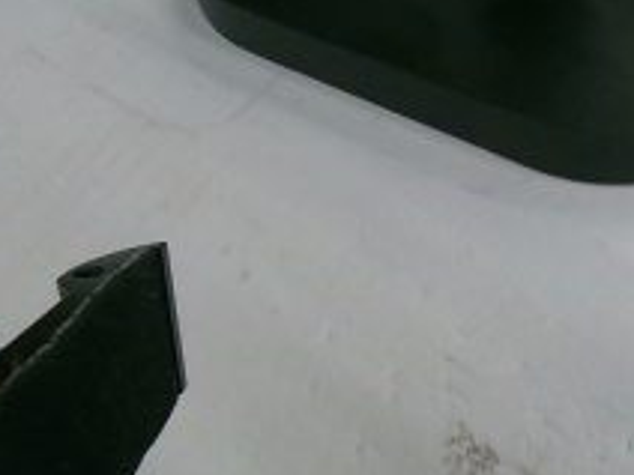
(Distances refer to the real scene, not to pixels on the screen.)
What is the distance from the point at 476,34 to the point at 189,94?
136 millimetres

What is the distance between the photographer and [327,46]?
0.275 metres

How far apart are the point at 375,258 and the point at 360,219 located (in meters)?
0.019

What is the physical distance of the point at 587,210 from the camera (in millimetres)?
242

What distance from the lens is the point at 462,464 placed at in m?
0.205

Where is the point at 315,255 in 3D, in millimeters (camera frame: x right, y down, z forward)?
(0, 7, 255)

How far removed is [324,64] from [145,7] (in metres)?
0.113

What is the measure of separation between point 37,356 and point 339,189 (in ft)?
0.670

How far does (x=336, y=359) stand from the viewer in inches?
9.10

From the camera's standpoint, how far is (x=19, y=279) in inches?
10.58

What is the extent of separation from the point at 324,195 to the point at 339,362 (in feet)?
0.236

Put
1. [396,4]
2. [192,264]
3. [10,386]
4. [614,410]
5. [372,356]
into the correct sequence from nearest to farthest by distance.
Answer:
[10,386] < [614,410] < [372,356] < [192,264] < [396,4]

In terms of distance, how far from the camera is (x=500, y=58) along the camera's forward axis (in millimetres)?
287

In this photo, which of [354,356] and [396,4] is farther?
[396,4]

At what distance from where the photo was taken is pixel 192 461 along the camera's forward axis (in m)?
0.223

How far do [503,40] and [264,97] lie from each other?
0.113 metres

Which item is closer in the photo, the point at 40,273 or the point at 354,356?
the point at 354,356

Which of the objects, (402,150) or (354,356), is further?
(402,150)

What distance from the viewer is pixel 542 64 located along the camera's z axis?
28.1cm

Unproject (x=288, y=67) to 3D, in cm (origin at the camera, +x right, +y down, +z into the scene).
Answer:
(-1.2, -7.9, 30.6)

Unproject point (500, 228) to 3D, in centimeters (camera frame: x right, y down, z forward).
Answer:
(7.1, -0.4, 24.5)

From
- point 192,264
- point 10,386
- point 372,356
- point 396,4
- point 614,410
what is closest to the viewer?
point 10,386

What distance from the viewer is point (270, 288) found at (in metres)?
0.251
